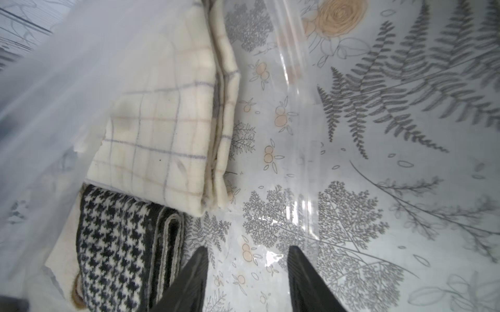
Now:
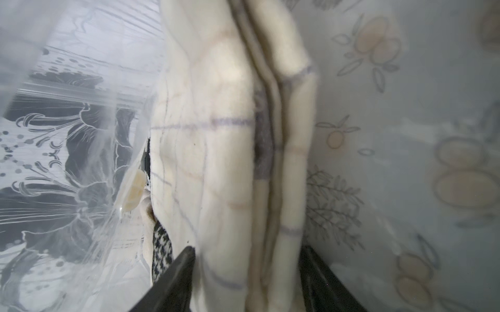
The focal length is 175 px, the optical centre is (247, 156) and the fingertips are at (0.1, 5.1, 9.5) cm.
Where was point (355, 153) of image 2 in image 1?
[254, 113]
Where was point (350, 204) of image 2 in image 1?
[251, 134]
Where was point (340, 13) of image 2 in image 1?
[251, 55]
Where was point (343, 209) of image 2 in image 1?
[248, 137]
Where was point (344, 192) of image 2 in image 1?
[249, 129]
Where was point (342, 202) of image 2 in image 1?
[248, 134]
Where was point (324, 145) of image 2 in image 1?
[242, 111]
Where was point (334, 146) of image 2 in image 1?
[246, 111]
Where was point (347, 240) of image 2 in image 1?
[249, 149]
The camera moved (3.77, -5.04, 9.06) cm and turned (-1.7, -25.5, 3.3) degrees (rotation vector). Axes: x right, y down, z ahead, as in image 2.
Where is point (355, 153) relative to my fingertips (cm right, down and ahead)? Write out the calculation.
In image 1: (254, 113)
Lens distortion: small, but non-square pixels can throw off triangulation
Depth ≈ 7.7 cm
Right of the camera = (x − centre x) × depth ÷ focal length = (355 − 247) × 7.7 ÷ 175 = 4.8 cm
Down from the camera = (y − centre y) × depth ÷ focal length = (153 − 156) × 7.7 ÷ 175 = -0.1 cm
From the fingertips = (right, down, depth) − fingertips = (4.8, -0.1, 7.7) − (0.1, 5.1, 9.5) = (4.7, -5.2, -1.8) cm
Between the fingers? no
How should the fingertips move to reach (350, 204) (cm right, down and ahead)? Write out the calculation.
In image 1: (251, 134)
Lens distortion: small, but non-square pixels can throw off triangulation
Depth ≈ 7.8 cm
Right of the camera = (x − centre x) × depth ÷ focal length = (350 − 247) × 7.8 ÷ 175 = 4.6 cm
Down from the camera = (y − centre y) × depth ÷ focal length = (204 − 156) × 7.8 ÷ 175 = 2.1 cm
From the fingertips = (right, down, depth) − fingertips = (4.6, 2.1, 7.8) − (0.1, 5.1, 9.5) = (4.5, -3.0, -1.7) cm
Between the fingers? no
